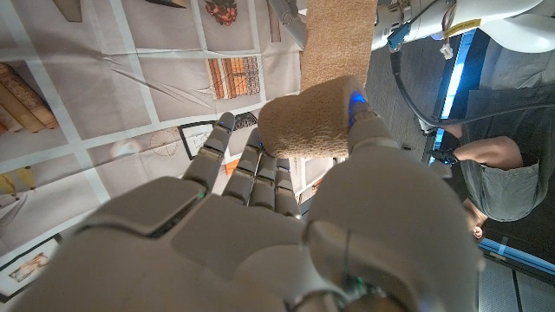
**Question:** Please tell me the depth of the point at (381, 69) as seen from the camera. I need it in meters.
**Answer:** 1.72 metres

**Question:** Please tell me the depth of the point at (371, 91) as seen from the camera. I need it in meters.
**Answer:** 1.82 metres

**Question:** Please tell me the depth of the point at (114, 102) as seen from the camera. I need it in meters.
**Answer:** 0.42 metres

**Question:** Please tell me the depth of the point at (408, 58) as seen from the camera. I need it in meters.
**Answer:** 1.58 metres

**Question:** Please tell me the depth of the point at (417, 90) as seen from the camera. I need it in meters.
**Answer:** 1.60 metres

**Question:** Please tell me the depth of the point at (451, 65) as seen from the camera. I need it in meters.
**Answer:** 1.41 metres

**Question:** For this image, is the point at (174, 74) less than 1 metre away from the camera?
**Answer:** yes

